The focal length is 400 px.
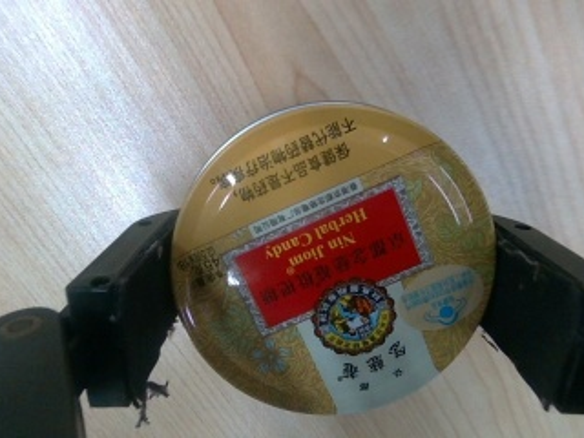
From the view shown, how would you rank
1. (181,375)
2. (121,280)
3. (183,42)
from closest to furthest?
(121,280) → (183,42) → (181,375)

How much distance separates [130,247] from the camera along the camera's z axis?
0.260 feet

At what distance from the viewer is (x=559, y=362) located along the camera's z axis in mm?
71

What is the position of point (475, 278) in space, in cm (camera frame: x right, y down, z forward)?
(3.9, 1.3, 8.5)

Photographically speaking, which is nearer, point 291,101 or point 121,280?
point 121,280

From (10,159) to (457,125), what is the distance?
0.448ft

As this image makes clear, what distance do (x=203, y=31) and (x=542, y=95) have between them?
10.7 cm

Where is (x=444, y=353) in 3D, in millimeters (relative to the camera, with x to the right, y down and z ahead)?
(34, 30, 88)

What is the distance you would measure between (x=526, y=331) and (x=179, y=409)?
4.49 inches

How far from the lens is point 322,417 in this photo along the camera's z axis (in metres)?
0.144

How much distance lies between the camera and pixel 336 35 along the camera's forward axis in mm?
116

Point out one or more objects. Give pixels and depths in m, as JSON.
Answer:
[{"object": "round gold candy tin", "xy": [334, 261], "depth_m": 0.081}]

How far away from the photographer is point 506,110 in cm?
12.6

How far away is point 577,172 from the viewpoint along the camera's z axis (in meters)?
0.133

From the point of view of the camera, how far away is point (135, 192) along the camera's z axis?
121 millimetres

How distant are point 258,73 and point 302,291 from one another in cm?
6.8

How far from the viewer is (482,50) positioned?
12.1 centimetres

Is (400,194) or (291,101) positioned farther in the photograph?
(291,101)
